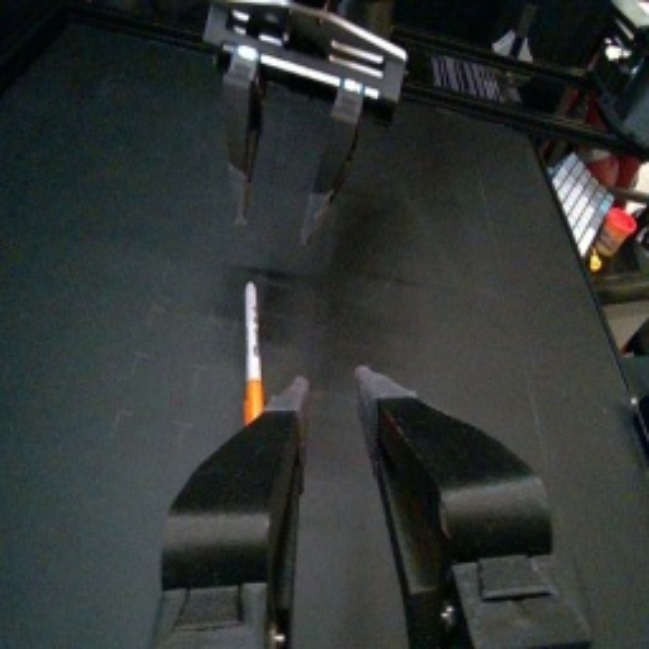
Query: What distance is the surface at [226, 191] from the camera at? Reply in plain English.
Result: It's about 46.3cm away.
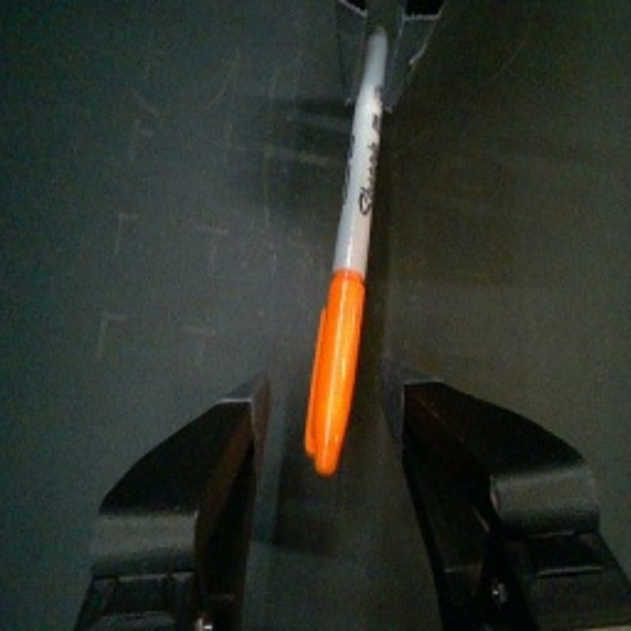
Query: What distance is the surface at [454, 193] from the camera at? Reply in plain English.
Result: It's about 15.6cm away.
